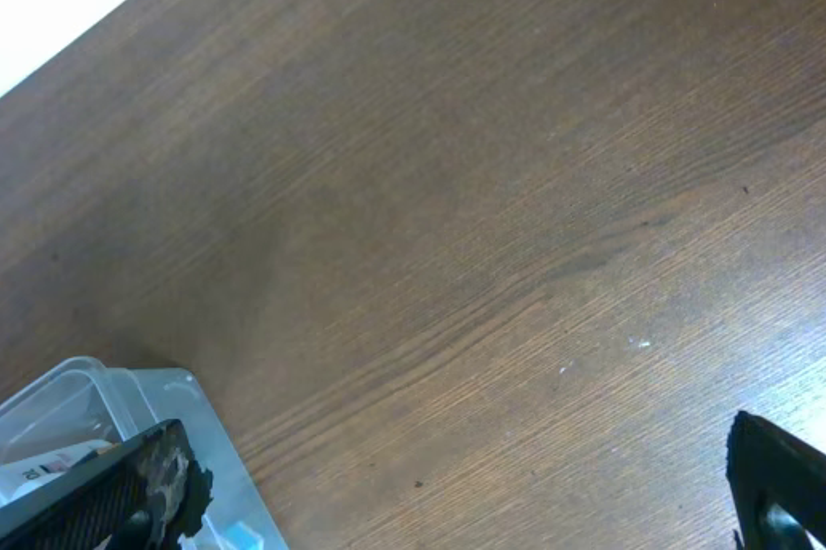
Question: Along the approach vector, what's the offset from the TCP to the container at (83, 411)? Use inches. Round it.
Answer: 8 inches

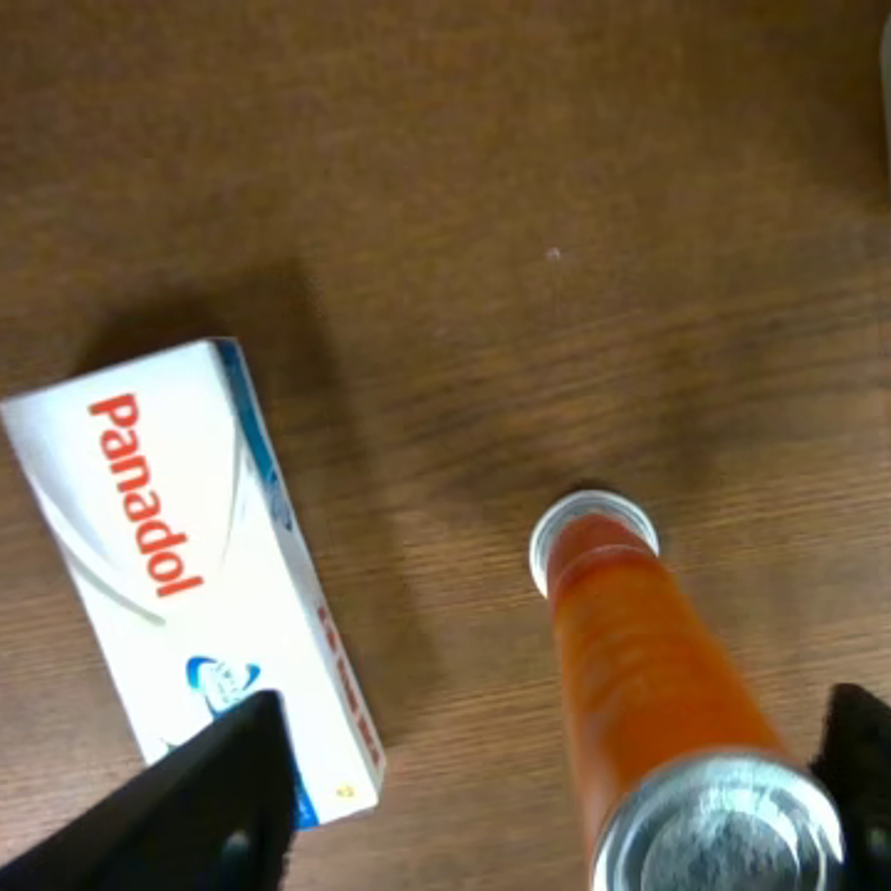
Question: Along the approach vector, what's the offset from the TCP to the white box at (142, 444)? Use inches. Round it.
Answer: 4 inches

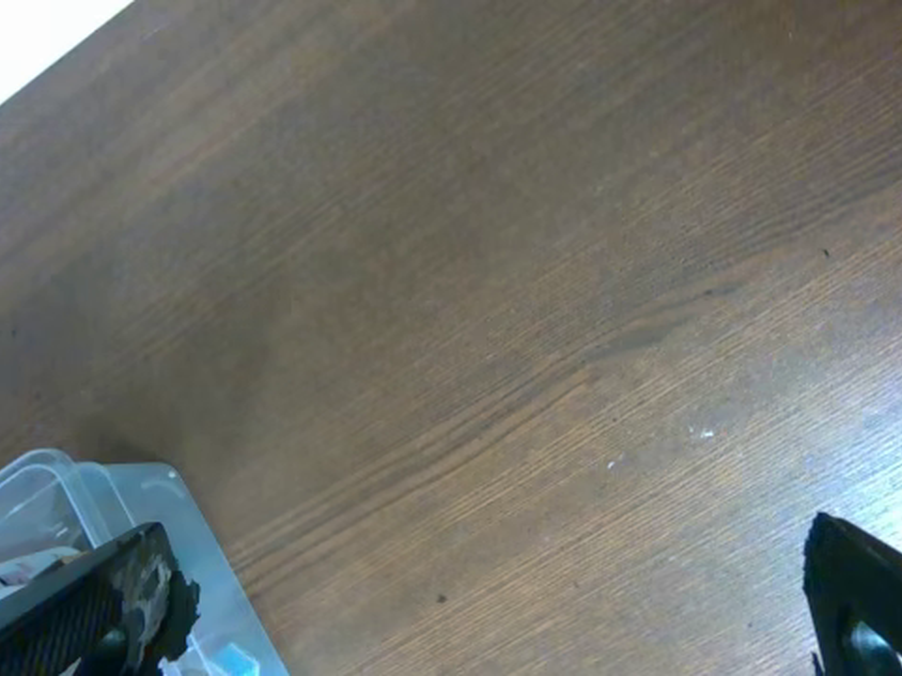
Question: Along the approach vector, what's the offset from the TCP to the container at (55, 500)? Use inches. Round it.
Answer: 7 inches

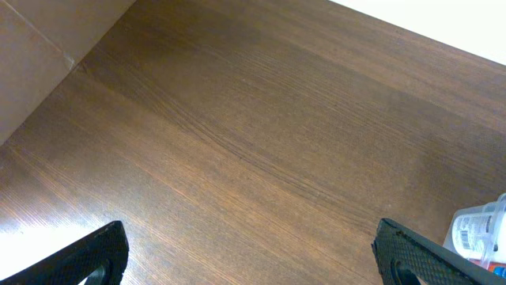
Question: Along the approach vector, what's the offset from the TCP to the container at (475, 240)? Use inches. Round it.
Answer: 7 inches

